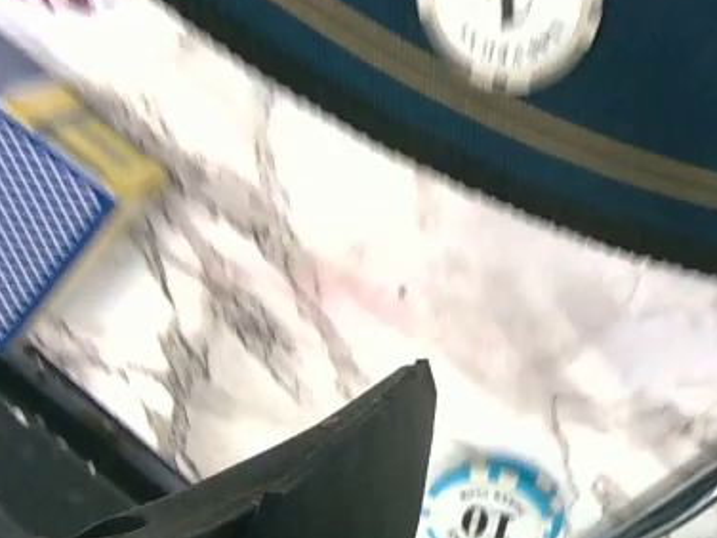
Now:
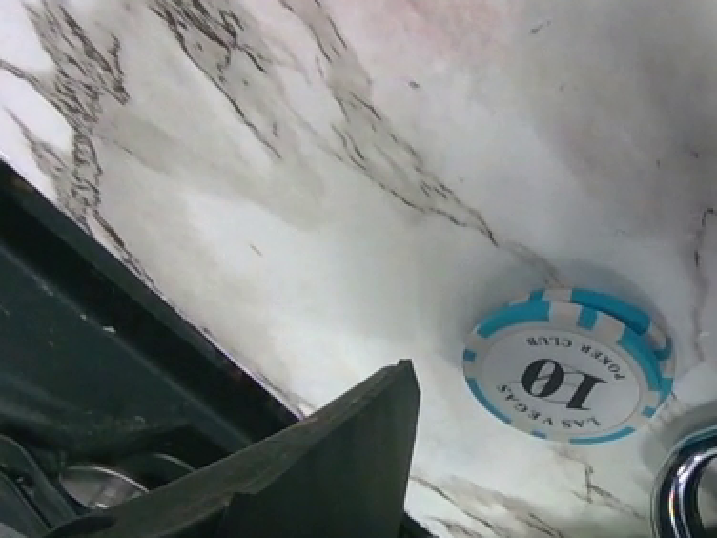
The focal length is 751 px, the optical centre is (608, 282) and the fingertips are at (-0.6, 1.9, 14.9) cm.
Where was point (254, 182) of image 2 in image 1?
[283, 419]
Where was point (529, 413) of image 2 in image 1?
out of view
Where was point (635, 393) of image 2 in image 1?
[535, 522]
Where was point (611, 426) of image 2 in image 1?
out of view
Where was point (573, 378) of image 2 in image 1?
[493, 517]
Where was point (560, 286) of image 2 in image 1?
[478, 457]
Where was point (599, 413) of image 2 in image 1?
out of view
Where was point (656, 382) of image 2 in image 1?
[548, 513]
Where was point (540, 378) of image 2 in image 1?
[473, 521]
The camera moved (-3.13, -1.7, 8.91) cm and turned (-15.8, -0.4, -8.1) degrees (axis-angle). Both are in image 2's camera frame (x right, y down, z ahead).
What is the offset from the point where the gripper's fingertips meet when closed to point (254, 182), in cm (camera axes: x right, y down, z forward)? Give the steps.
Same point in image 1: (283, 419)
Lens distortion: small
With the camera's turn undone = (283, 419) rotated by (15.8, 0.4, 8.1) degrees = (289, 164)
Shift in x = 289 - 254 = 35 px
Pixels from centre = 289 - 608 = -319 px
Depth = (focal length * move right - pixels from centre * move ahead) / shift = (751 * (-3.13) - (-319) * 8.91) / 35 = (-2350.63 - (-2842.29)) / 35 = 491.66 / 35 = 14.0 cm
Right of the camera = (x - centre x) * depth / focal length = (254 - 608) * 14.0 / 751 = -6.6 cm
Down from the camera = (y - centre y) * depth / focal length = (182 - 282) * 14.0 / 751 = -1.9 cm
Offset = (right, down, depth) - fingertips = (-6.6, -1.9, 14.0) - (-0.6, 1.9, 14.9) = (-6.0, -3.8, -0.9) cm
Would closing now pinch that exact spot? no
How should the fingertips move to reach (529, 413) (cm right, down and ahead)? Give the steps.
Same point in image 1: out of view, so can't triangulate
Depth ~ 16.0 cm
Right of the camera = (x - centre x) * depth / focal length = (529 - 608) * 16.0 / 751 = -1.7 cm
Down from the camera = (y - centre y) * depth / focal length = (413 - 282) * 16.0 / 751 = 2.8 cm
Offset = (right, down, depth) - fingertips = (-1.7, 2.8, 16.0) - (-0.6, 1.9, 14.9) = (-1.1, 0.9, 1.1) cm
Would closing now pinch that exact spot? maybe
